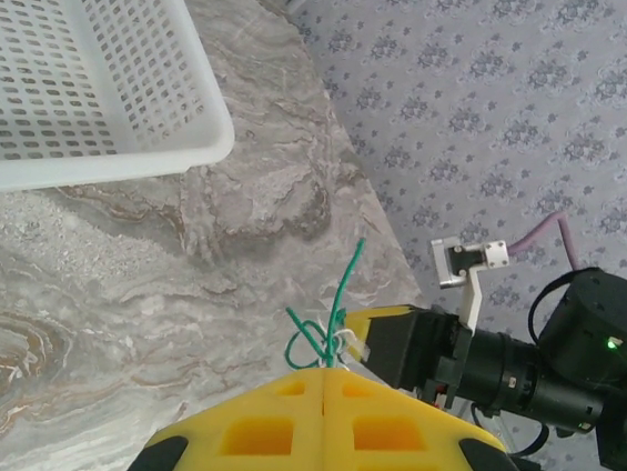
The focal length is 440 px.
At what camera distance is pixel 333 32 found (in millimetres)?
773

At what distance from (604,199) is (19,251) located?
2.271 feet

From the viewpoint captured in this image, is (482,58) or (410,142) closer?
(482,58)

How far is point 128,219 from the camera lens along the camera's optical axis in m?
0.383

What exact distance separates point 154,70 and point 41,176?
183 millimetres

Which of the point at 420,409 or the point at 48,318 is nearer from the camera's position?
the point at 420,409

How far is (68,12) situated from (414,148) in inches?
20.89

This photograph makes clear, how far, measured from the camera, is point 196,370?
38.0 centimetres

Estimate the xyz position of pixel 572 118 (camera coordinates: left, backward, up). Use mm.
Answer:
(-365, -605, 165)

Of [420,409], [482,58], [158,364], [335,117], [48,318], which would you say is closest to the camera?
[420,409]

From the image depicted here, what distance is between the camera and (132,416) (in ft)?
1.074

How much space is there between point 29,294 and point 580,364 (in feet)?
1.251

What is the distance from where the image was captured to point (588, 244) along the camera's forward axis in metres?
0.631

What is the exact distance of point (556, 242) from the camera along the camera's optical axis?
65.4 centimetres

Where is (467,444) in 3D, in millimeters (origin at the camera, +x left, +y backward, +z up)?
(-22, -62, -30)

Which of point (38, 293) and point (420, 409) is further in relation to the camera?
point (38, 293)

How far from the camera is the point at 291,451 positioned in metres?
0.062

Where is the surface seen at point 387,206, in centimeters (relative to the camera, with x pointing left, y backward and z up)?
(-13.6, -79.7, 5.4)

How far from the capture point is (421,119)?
0.725 m

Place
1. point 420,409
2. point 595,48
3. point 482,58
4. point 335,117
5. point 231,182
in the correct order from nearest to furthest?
point 420,409 → point 231,182 → point 595,48 → point 482,58 → point 335,117

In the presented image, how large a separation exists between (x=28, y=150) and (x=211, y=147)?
141 mm

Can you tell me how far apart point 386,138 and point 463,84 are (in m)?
0.154

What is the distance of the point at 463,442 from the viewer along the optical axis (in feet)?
0.204
